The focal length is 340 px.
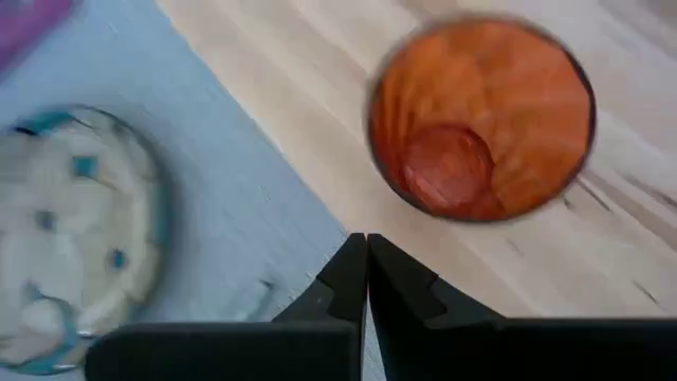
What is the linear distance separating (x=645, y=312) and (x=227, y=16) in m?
0.378

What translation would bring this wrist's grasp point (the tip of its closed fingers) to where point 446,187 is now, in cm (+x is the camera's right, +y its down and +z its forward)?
(6.8, -2.1, 13.2)

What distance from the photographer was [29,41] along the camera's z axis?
342mm

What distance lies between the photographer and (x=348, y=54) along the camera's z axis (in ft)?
0.900

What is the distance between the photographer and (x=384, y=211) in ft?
0.822

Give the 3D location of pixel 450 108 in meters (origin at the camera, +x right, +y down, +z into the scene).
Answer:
(0.075, -0.054, 0.225)

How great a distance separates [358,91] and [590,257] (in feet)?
0.646

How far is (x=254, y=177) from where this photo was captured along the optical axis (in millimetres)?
274

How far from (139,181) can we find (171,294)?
3.98 inches

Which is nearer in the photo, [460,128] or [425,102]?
[425,102]

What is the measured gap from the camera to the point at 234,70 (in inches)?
11.52

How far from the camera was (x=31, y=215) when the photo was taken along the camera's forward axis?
12.25 inches

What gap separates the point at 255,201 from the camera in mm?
271

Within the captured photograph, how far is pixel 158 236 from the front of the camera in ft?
0.929

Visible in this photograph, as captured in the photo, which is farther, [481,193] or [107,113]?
[107,113]

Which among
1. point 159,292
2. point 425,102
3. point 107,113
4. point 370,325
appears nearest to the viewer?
point 425,102

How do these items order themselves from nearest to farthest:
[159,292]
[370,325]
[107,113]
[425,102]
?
[425,102] < [370,325] < [159,292] < [107,113]

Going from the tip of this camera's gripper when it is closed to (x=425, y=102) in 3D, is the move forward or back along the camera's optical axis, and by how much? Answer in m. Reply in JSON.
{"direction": "forward", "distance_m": 0.105}

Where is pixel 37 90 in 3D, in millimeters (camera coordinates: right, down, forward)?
(-291, -98, 331)

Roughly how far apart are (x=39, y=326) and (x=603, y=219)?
44.6 centimetres

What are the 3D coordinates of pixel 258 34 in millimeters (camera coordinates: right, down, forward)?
(-66, -134, 293)

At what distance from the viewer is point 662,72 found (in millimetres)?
228

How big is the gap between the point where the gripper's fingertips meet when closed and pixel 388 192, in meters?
0.147

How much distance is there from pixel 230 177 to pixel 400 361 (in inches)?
9.22

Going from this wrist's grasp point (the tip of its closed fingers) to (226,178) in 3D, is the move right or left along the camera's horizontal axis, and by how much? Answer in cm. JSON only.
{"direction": "left", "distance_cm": 9.9}

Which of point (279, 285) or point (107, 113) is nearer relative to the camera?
point (279, 285)

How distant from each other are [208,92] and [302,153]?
0.336ft
